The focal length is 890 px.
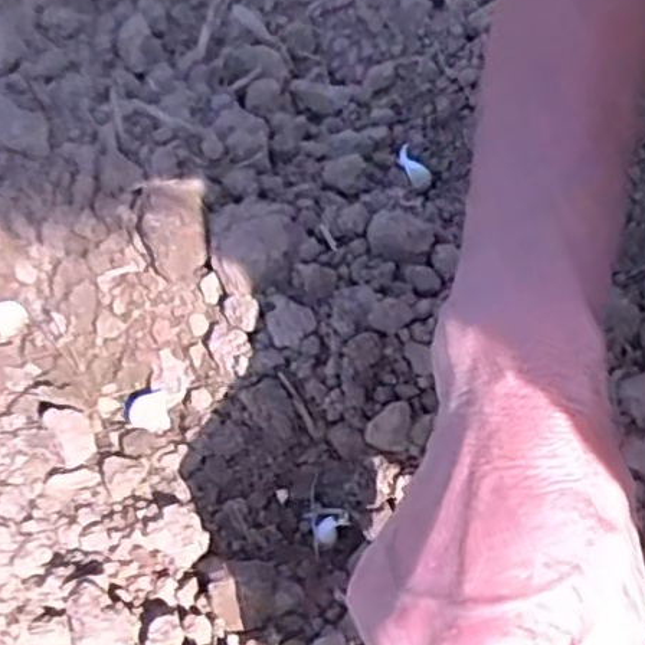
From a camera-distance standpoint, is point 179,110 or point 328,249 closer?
point 328,249

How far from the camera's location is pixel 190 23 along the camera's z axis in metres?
0.57

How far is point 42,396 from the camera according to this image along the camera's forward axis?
1.411 feet

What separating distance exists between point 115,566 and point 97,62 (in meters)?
0.30

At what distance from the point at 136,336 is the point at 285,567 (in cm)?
13.6

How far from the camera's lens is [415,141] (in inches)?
20.02

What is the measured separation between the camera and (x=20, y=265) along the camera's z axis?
0.49 meters

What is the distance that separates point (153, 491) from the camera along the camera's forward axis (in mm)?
402

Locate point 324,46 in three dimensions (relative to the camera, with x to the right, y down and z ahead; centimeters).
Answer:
(0.2, -16.1, 53.7)

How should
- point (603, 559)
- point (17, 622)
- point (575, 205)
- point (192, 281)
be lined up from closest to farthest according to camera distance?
point (603, 559) → point (575, 205) → point (17, 622) → point (192, 281)

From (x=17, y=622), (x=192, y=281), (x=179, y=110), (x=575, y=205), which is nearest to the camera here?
(x=575, y=205)

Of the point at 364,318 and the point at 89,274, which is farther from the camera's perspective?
the point at 89,274

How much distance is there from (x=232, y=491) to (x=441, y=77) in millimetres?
260

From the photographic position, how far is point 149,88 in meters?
0.53

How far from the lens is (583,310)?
23.5cm

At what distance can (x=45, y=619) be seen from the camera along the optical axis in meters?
0.36

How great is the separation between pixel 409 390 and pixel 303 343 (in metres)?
0.05

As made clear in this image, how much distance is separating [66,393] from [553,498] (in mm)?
285

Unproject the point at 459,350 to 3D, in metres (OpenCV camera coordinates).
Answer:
(0.039, 0.008, 0.249)

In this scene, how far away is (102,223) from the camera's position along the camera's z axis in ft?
1.53

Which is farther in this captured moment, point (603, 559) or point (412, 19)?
point (412, 19)

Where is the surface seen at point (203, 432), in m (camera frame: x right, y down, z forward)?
(-0.055, 0.052, 0.420)

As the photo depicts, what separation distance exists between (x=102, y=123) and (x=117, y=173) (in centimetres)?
4.0
